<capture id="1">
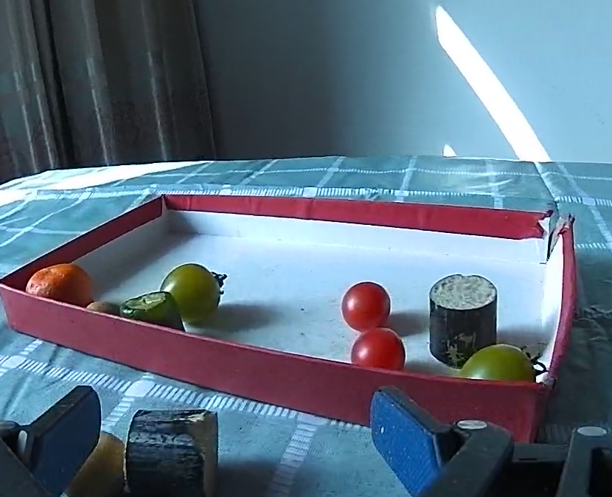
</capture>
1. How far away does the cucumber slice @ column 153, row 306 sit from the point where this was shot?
273 mm.
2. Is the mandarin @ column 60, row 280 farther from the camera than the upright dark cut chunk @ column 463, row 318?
Yes.
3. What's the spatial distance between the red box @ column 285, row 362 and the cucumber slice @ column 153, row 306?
89 mm.
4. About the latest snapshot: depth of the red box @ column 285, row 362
220 mm.
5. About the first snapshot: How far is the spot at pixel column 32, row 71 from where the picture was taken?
961 mm.
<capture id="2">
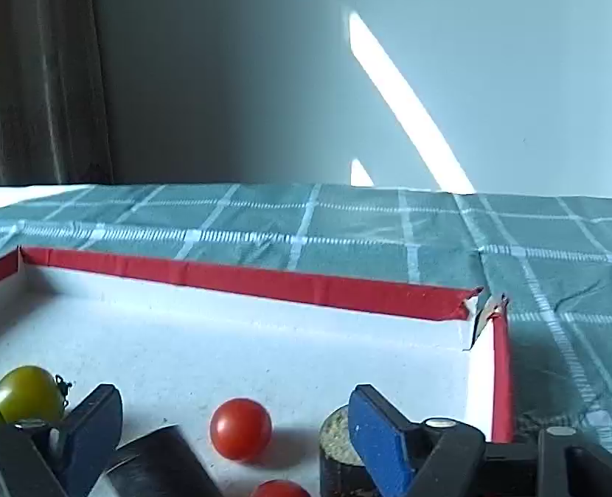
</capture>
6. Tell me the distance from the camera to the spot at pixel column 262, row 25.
1077 mm.
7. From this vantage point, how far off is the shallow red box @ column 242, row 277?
323 mm.
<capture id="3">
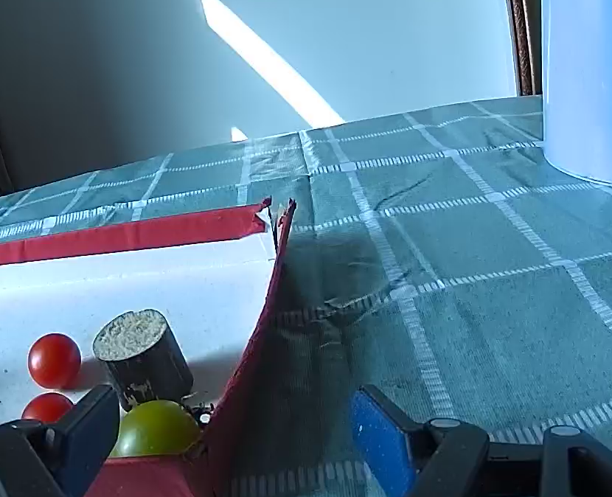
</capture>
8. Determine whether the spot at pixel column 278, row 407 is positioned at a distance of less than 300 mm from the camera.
Yes.
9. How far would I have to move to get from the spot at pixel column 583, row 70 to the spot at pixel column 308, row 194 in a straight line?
230 mm.
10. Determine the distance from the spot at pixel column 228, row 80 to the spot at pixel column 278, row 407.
965 mm.
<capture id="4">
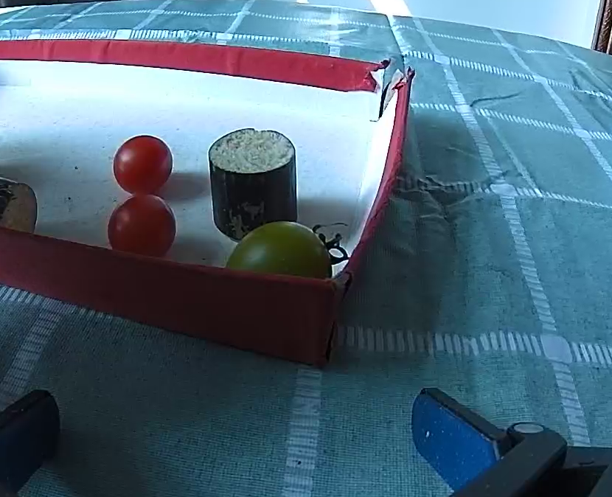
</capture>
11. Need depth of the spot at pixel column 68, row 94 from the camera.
319 mm.
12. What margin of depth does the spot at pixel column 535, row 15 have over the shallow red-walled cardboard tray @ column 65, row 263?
724 mm.
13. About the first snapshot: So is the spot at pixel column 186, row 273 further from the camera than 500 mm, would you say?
No.
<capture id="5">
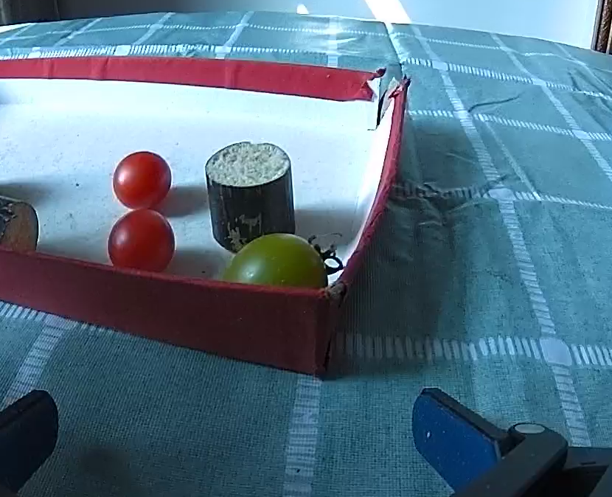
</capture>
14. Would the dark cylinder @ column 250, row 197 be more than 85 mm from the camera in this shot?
Yes.
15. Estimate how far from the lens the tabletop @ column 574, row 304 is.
204 mm.
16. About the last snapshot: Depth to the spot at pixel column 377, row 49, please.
469 mm.
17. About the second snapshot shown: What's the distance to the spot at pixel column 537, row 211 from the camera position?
527 mm.
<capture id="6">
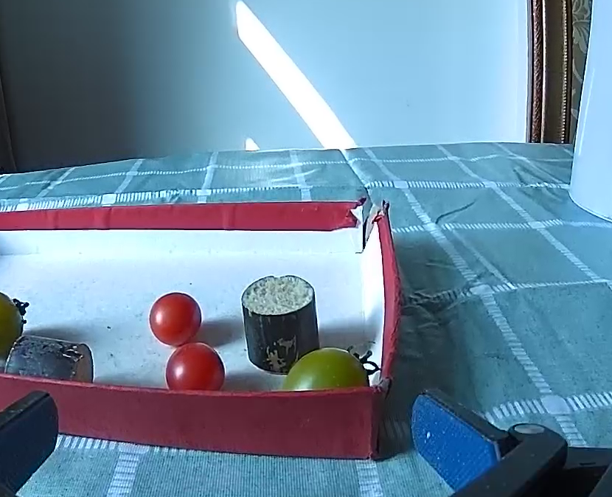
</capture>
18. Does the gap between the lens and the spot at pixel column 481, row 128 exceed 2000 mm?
No.
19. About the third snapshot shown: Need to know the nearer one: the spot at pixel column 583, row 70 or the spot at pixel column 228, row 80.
The spot at pixel column 583, row 70.
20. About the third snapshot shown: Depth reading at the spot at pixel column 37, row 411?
189 mm.
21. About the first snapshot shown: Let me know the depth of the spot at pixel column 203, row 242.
430 mm.
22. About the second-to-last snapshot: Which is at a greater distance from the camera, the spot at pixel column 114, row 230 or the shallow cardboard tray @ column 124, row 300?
The spot at pixel column 114, row 230.
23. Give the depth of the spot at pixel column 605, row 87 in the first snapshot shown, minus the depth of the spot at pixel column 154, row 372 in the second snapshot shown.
638 mm.
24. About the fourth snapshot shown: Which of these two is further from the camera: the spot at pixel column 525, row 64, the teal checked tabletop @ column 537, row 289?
The spot at pixel column 525, row 64.
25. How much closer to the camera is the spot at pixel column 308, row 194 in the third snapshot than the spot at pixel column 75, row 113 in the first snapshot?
655 mm.
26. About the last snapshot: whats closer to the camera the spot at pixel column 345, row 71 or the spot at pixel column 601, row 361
The spot at pixel column 601, row 361.
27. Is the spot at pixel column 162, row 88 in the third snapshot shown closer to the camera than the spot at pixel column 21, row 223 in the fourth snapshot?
No.
